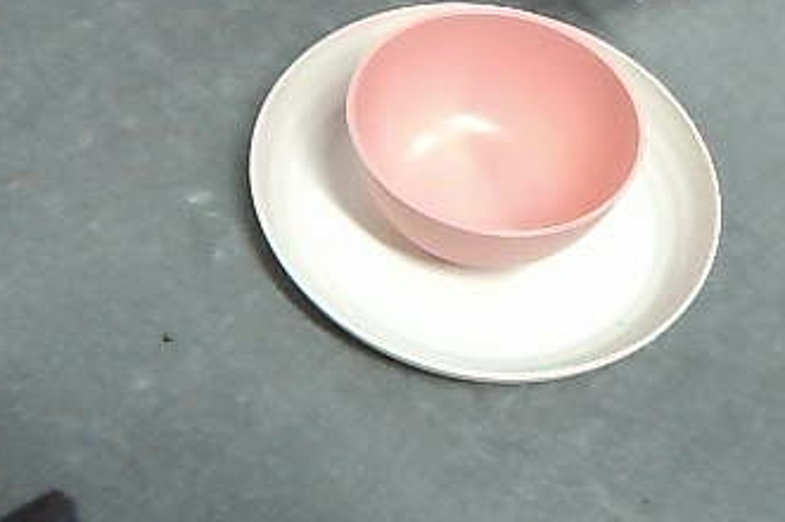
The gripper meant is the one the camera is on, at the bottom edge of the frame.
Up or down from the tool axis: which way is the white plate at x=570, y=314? Shift down.
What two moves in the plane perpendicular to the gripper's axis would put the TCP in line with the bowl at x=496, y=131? Shift 6 mm to the right and 46 mm down.
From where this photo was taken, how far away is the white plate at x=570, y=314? Roughly 441 mm from the viewpoint.
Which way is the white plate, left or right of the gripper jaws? Confirmed: right.
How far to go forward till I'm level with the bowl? About 372 mm.
